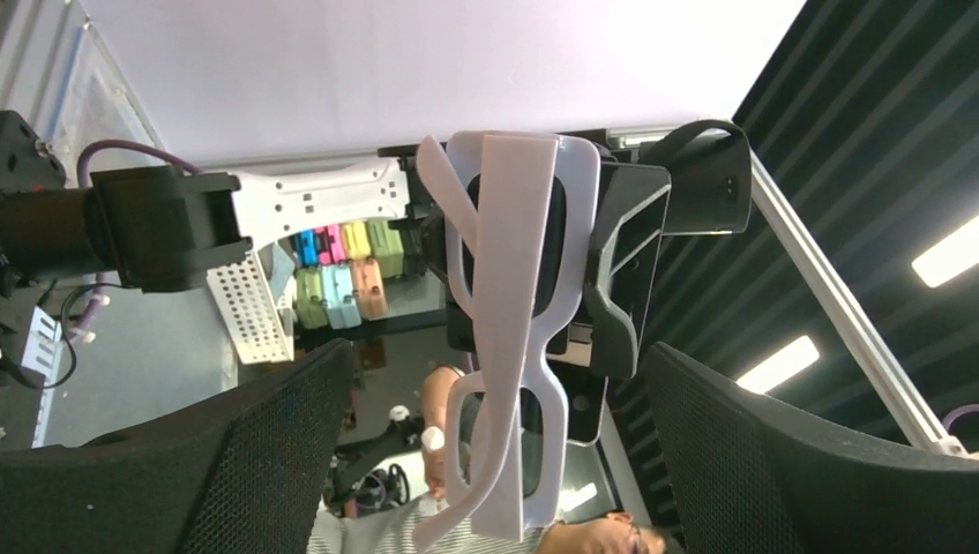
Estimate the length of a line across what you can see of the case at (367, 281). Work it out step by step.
True span: about 51.7 cm
Opposite edges: (363, 259), (374, 318)
Span in pixels = sqrt((374 - 363)^2 + (318 - 259)^2) = 60 px
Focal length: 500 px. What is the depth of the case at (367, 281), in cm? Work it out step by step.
Distance from the camera = focal length * true span / span in pixels = 500 * 51.7 / 60 = 430.8 cm
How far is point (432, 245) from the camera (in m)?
0.16
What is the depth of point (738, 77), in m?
0.83
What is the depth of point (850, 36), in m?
2.21
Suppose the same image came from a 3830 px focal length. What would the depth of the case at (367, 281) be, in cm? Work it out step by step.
Distance from the camera = focal length * true span / span in pixels = 3830 * 51.7 / 60 = 3300.2 cm
